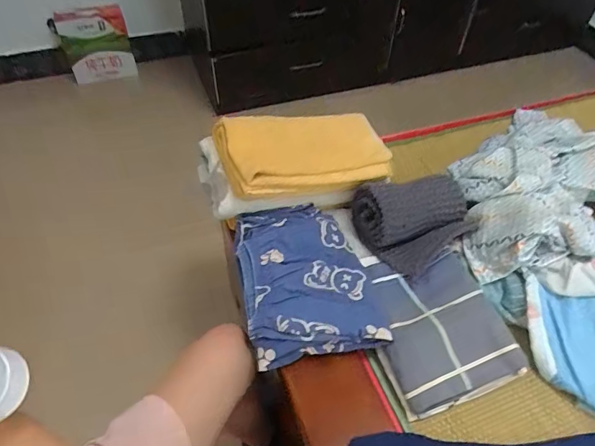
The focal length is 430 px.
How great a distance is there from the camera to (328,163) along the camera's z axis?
74.8cm

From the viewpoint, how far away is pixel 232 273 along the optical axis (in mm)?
1358

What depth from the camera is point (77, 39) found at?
5.460 feet

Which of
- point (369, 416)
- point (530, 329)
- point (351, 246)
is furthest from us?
point (351, 246)

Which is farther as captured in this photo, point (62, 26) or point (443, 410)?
point (62, 26)

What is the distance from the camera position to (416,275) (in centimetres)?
72.5

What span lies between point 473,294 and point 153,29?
4.549ft

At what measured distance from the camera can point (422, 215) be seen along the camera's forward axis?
2.516ft

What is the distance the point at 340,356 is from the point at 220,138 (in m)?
0.41

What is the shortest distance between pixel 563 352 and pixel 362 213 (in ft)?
1.26

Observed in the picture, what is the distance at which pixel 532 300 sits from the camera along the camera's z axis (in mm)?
693

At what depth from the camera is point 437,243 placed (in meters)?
0.74

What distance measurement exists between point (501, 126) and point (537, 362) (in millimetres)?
644

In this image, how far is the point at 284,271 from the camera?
27.30 inches

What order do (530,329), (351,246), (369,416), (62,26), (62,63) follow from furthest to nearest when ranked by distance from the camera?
(62,63) > (62,26) > (351,246) > (530,329) > (369,416)

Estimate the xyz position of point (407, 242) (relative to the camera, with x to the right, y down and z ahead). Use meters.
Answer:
(0.197, 0.036, 0.777)

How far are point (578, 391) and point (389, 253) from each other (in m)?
0.35

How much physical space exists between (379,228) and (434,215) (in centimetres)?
10.4

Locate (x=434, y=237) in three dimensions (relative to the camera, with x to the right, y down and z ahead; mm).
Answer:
(240, 26, 759)

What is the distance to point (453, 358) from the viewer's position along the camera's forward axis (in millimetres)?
631

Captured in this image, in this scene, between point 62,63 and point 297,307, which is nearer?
point 297,307

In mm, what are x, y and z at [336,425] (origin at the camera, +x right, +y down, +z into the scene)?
(56, 291, 611)

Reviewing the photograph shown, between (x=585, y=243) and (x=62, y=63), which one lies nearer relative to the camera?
(x=585, y=243)
